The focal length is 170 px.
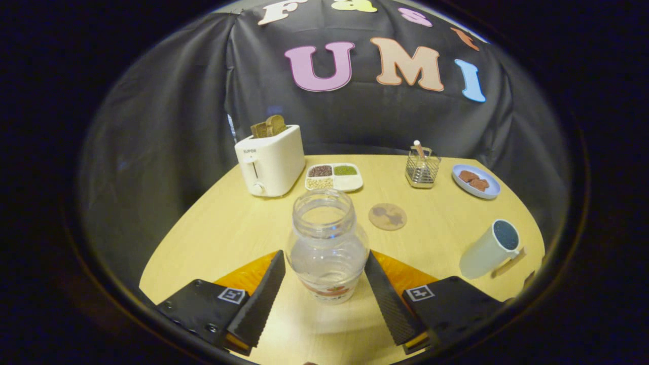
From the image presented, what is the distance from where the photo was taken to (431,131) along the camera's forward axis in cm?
62.2

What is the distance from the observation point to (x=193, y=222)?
30.5 cm

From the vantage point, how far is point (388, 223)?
0.991 ft

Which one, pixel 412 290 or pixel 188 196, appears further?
pixel 188 196

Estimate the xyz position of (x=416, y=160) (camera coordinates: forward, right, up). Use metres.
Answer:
(0.384, 0.223, 0.083)

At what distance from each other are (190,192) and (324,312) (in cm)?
80.1

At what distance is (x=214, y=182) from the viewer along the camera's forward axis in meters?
0.695

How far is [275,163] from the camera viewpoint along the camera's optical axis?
1.132 ft

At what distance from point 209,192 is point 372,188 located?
19.06 inches

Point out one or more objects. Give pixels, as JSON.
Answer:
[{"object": "clear bottle", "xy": [327, 246]}]

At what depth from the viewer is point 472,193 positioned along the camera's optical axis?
35.8 centimetres

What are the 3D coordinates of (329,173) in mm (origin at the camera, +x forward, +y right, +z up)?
(447, -1, 47)

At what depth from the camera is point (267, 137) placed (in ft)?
1.119

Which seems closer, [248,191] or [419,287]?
[419,287]

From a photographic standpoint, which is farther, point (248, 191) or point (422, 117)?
point (422, 117)

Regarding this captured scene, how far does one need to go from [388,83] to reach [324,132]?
376 mm

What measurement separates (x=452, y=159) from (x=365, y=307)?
73.3cm

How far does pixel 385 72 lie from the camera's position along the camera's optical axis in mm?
486
